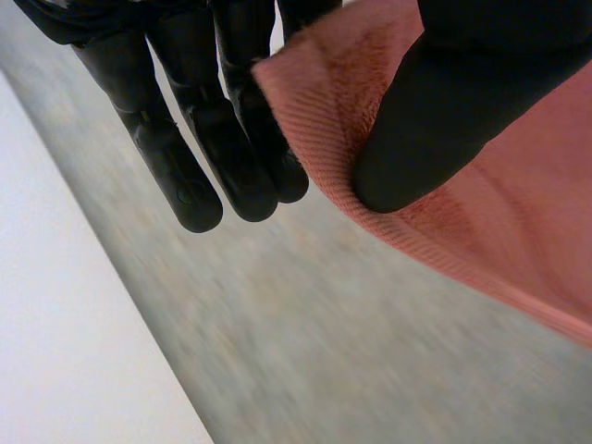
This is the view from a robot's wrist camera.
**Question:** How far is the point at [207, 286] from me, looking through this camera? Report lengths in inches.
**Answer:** The estimated depth of the point at [207, 286] from the camera is 21.4 inches.

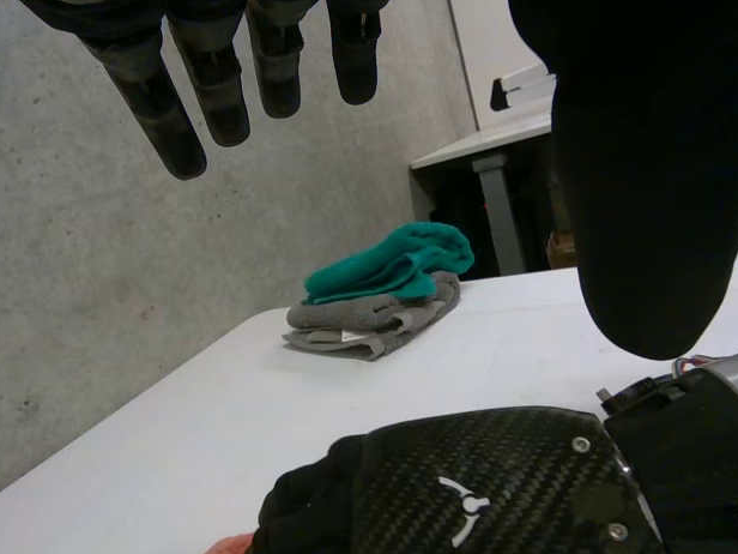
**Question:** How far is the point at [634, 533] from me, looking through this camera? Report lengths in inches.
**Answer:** The estimated depth of the point at [634, 533] from the camera is 5.1 inches.

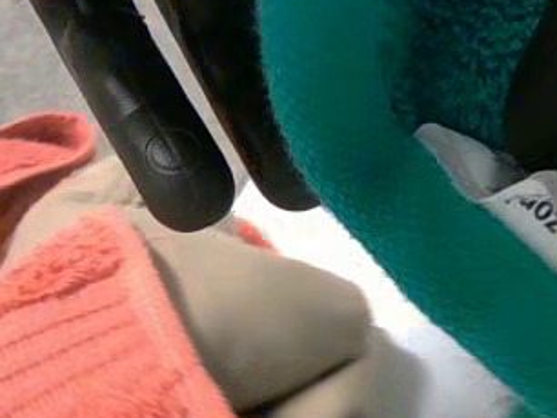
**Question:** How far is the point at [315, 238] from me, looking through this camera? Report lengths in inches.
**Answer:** The estimated depth of the point at [315, 238] from the camera is 15.4 inches.

